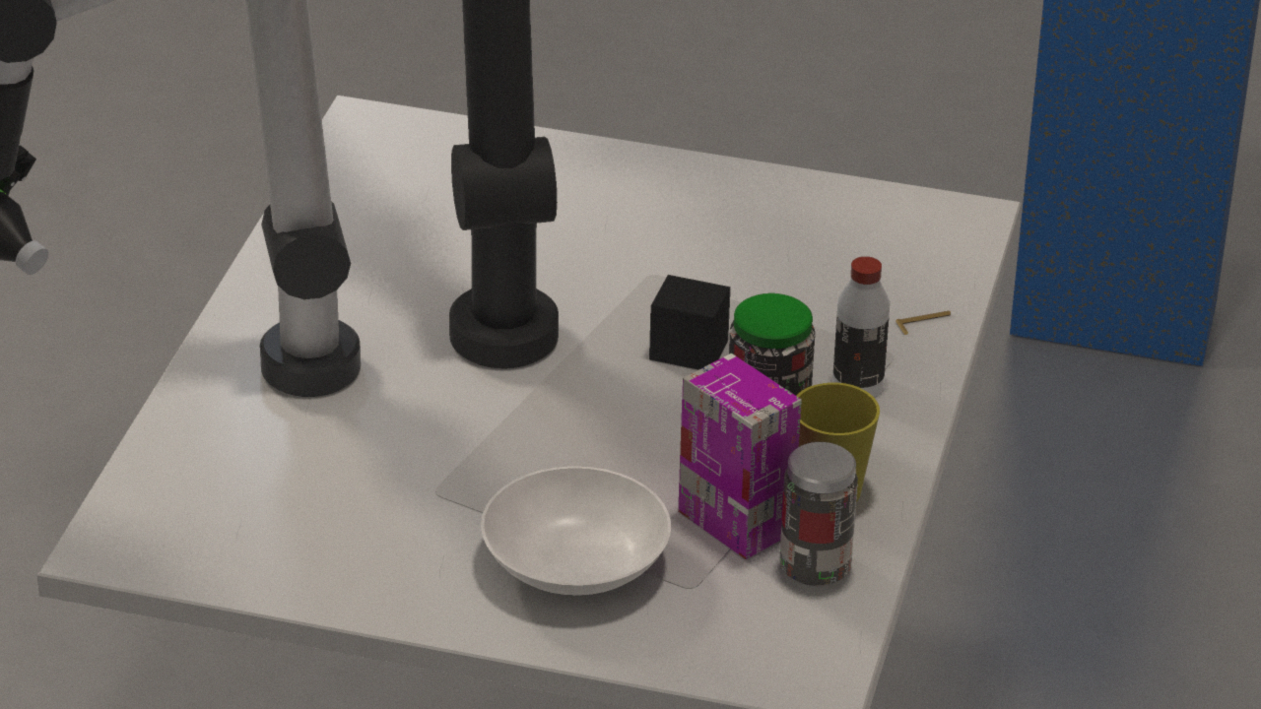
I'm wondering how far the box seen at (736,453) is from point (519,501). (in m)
about 0.22 m
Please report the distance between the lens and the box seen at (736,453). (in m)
about 3.25 m
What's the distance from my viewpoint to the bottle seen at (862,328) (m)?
about 3.46 m
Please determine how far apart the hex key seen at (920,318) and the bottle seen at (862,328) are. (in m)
about 0.18 m
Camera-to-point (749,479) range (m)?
about 3.25 m
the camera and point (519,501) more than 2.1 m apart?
yes
